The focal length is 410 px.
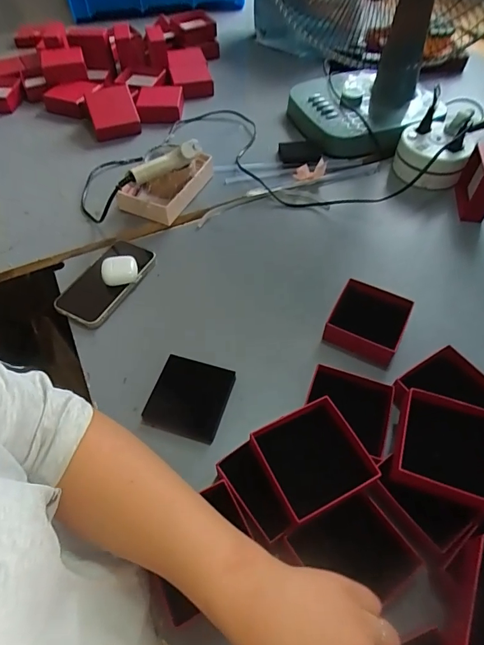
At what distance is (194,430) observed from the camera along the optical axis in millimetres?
457

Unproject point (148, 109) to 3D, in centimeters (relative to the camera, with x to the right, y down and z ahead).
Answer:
(-19.8, -44.9, 86.4)

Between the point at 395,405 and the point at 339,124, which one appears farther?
the point at 339,124

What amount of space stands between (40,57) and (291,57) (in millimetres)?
690

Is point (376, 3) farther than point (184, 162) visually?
Yes

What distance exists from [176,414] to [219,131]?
2.155 feet

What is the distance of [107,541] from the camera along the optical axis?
0.996 feet

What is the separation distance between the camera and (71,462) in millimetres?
307

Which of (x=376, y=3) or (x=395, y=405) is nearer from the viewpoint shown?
(x=395, y=405)

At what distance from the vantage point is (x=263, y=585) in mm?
271

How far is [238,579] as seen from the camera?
0.897 ft

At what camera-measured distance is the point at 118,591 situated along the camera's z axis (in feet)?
1.060

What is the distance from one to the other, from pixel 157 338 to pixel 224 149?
460mm

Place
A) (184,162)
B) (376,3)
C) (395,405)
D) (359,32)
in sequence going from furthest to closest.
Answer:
1. (359,32)
2. (376,3)
3. (184,162)
4. (395,405)

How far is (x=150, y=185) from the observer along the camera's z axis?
66.6cm

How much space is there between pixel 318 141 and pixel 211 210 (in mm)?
278

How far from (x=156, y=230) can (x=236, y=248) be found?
0.449ft

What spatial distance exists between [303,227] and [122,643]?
23.20 inches

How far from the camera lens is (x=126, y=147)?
0.804m

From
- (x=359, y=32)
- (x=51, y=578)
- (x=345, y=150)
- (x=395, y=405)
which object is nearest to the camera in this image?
(x=51, y=578)

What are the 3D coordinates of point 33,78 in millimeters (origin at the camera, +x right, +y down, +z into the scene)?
(-476, -557, 935)

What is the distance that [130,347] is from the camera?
0.642m

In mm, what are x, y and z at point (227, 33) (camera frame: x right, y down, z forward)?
(-46, -933, 1322)
